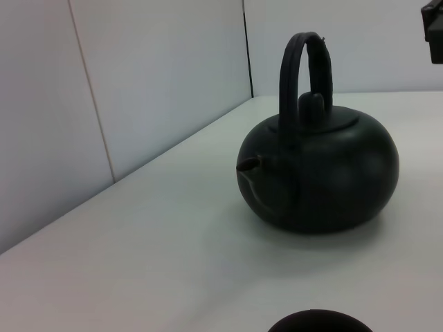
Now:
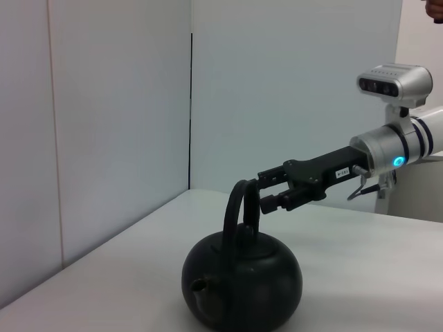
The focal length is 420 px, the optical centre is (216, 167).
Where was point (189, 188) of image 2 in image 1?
[252, 96]
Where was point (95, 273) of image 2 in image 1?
[145, 185]
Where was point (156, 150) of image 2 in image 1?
[204, 50]
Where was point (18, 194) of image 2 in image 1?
[39, 97]
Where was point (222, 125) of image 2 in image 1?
[281, 13]
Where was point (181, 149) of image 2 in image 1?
[235, 50]
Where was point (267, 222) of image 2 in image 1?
hidden
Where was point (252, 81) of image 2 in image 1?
out of view
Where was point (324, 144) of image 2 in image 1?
[414, 11]
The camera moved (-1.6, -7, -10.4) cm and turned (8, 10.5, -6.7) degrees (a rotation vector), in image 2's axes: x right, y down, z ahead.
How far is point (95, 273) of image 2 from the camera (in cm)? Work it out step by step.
In image 1: (145, 185)
Lens distortion: small
Without the rotation = (145, 185) rotated by (-8, -10.5, 6.7) degrees = (55, 233)
Disparity in x = 55 − 95 = -40 px
Pixels from centre = 55 − 216 = -161 px
Depth = (focal length × move right − pixels from centre × move ahead) ÷ disparity = (420 × (-1.6) − (-161) × (-10.4)) ÷ (-40) = (-672 − 1674.4) ÷ (-40) = -2346.4 ÷ (-40) = 58.7 cm
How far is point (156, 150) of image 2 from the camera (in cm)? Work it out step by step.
In image 1: (204, 50)
Lens distortion: small
Without the rotation = (204, 50) rotated by (-8, -10.5, 6.7) degrees = (138, 105)
Disparity in y = 105 − 150 = -45 px
Pixels from centre = 105 − 167 = -62 px
Depth = (focal length × move down − pixels from centre × move ahead) ÷ disparity = (420 × (-7) − (-62) × (-10.4)) ÷ (-45) = (-2940 − 644.8) ÷ (-45) = -3584.8 ÷ (-45) = 79.7 cm
